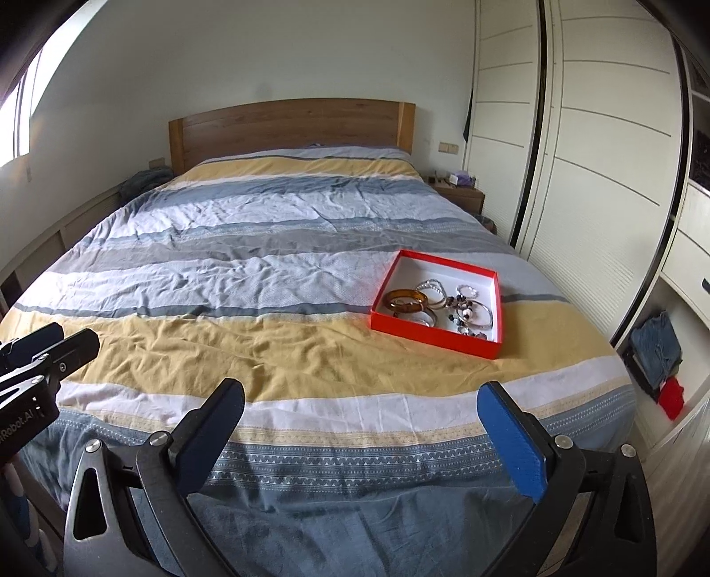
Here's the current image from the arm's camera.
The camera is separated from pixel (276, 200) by 97 centimetres.
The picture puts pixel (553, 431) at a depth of 26 centimetres.
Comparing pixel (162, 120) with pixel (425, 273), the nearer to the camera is pixel (425, 273).
